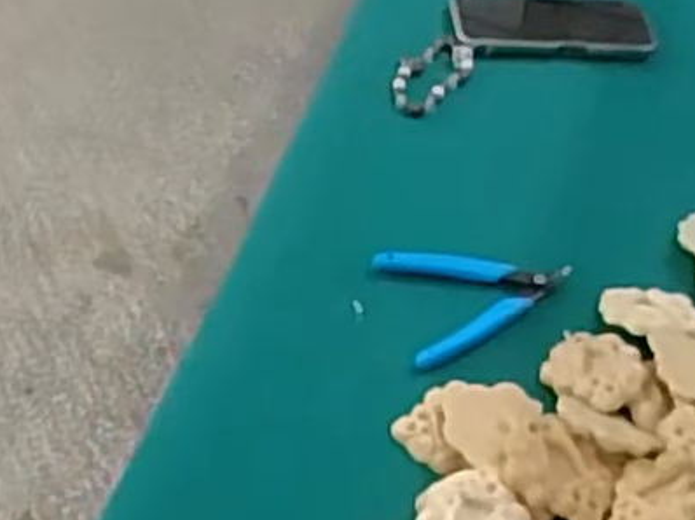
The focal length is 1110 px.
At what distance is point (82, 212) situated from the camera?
5.961 ft

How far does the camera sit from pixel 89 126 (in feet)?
6.44

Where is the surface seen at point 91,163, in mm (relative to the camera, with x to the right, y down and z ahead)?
(-428, -163, 1893)

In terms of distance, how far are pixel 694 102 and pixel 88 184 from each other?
1234 mm

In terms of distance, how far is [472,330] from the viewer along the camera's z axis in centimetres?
66.5

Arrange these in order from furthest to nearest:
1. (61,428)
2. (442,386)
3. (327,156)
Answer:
(61,428) → (327,156) → (442,386)

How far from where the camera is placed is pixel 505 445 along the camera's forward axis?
0.58 m

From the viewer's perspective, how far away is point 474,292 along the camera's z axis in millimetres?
691

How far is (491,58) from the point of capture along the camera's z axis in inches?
34.87

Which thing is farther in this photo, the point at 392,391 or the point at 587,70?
the point at 587,70

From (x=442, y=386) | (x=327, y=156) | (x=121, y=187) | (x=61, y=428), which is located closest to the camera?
(x=442, y=386)

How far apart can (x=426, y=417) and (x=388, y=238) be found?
14.7 centimetres

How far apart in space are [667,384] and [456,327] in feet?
0.43

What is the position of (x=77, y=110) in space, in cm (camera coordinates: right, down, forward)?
(-47.6, -26.6, 199.9)

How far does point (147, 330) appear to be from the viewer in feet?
5.33

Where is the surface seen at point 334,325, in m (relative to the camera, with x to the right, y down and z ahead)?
(-0.007, 0.039, 0.667)

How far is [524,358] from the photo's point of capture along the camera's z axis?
0.65 meters

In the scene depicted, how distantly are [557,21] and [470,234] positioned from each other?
285 millimetres

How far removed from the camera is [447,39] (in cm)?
88.6

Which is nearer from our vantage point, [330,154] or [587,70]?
[330,154]

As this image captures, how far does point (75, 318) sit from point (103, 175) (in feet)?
1.09

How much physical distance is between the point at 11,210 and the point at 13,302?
0.22 metres

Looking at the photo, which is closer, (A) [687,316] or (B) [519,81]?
(A) [687,316]
